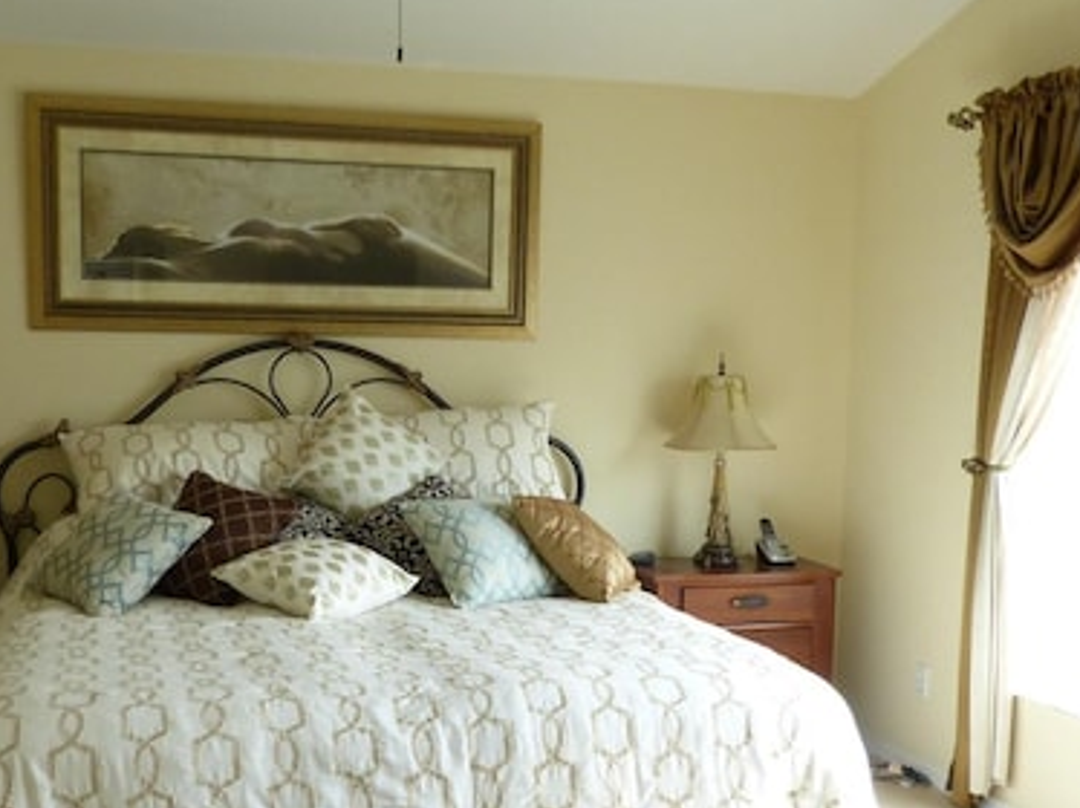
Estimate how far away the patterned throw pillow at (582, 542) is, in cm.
359.0
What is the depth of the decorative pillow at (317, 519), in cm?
369.5
